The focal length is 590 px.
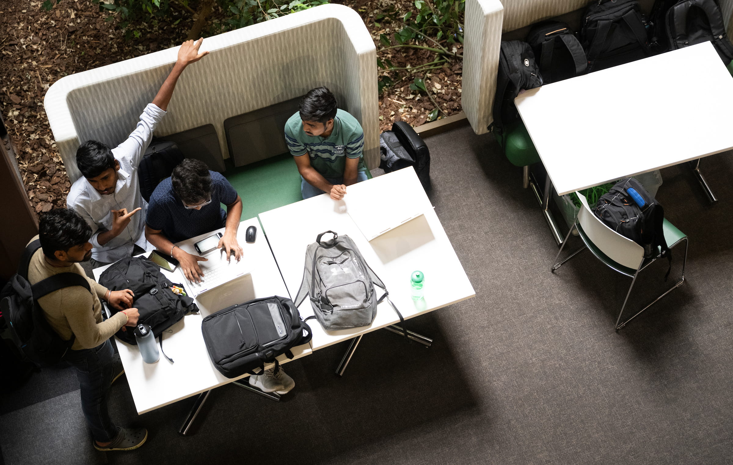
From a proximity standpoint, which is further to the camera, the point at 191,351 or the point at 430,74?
the point at 430,74

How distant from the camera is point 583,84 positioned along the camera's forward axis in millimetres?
3590

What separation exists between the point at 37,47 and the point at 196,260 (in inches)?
114

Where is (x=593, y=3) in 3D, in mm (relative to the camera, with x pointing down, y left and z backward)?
(-1508, -1495, -3889)

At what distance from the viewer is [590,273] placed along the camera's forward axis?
3766 millimetres

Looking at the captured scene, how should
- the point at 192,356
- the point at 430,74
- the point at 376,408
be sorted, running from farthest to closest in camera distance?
the point at 430,74, the point at 376,408, the point at 192,356

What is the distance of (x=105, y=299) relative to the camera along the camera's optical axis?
2.77 meters

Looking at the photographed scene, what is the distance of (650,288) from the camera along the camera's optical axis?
12.1 feet

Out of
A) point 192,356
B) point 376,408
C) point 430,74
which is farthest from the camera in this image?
point 430,74

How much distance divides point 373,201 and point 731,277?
91.9 inches

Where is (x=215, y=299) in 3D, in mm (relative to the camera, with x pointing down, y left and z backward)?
(334, 758, -2961)

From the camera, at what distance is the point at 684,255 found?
3.64 metres

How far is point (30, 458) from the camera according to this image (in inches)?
129

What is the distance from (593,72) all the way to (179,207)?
2585 mm

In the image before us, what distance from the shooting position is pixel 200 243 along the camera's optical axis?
3.05 meters

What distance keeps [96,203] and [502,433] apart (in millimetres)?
2489

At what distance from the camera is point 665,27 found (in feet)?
12.6

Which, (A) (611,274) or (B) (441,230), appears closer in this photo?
(B) (441,230)

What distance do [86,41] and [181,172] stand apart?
2630 millimetres

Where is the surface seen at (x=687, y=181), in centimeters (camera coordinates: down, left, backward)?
(-35, -221, -405)

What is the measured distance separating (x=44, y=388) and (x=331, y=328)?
6.21ft

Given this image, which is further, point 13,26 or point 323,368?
point 13,26

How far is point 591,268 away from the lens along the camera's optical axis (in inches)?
149
